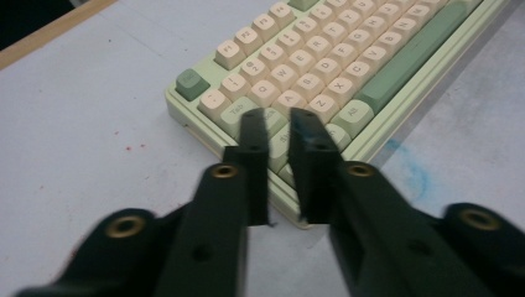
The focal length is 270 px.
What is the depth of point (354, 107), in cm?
16.4
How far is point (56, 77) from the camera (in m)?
0.28
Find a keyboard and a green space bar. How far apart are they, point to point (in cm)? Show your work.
Keyboard: at (347, 58), depth ~ 18.6 cm
Green space bar: at (393, 77), depth ~ 17.2 cm
Gap across the image ~ 3.0 cm
Depth gap = 18.6 - 17.2 = 1.4 cm
Straight-line distance = sqrt(gap across the image**2 + depth gap**2) = sqrt(3.0**2 + 1.4**2) = 3.3 cm
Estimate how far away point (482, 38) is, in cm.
21.3
